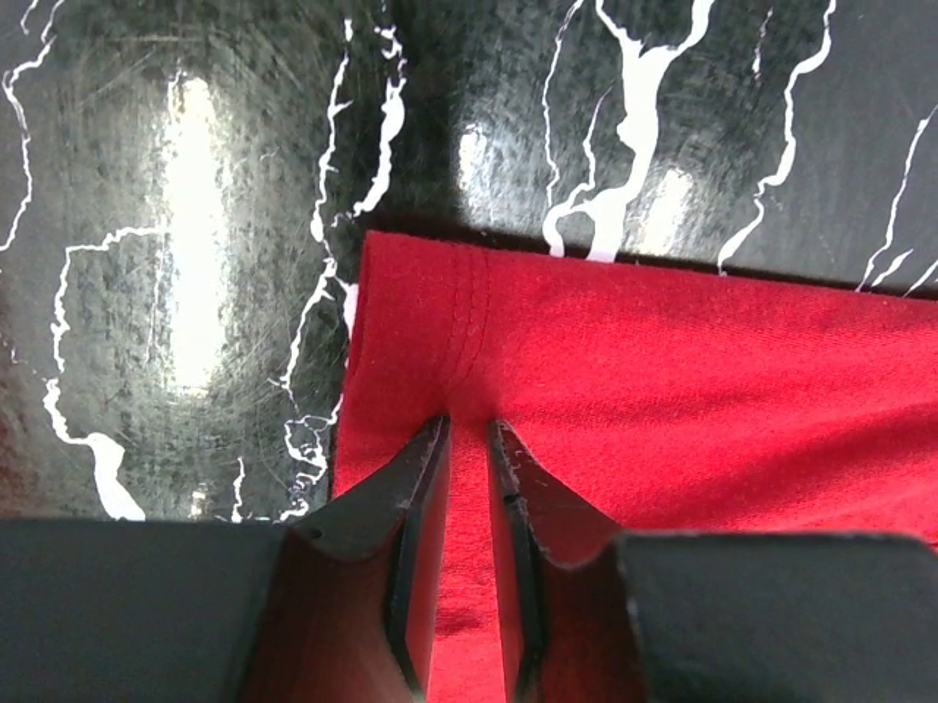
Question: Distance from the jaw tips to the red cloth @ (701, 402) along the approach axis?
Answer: About 0.9cm along the axis.

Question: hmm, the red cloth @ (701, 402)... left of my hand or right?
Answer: I'm going with right.

